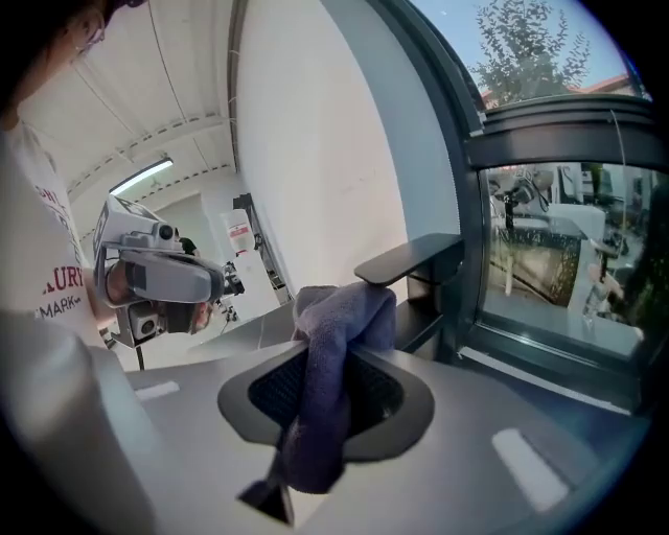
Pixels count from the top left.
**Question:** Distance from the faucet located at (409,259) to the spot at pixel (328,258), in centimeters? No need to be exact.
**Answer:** 46 cm

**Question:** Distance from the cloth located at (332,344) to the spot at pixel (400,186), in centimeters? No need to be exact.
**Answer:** 23 cm

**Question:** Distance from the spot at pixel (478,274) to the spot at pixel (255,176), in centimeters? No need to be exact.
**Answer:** 191 cm

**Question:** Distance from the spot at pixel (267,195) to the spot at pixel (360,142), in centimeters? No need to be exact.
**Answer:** 119 cm

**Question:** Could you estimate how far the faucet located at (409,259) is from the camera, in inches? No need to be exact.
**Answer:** 4 in

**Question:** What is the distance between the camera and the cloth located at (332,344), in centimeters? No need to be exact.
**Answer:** 9 cm

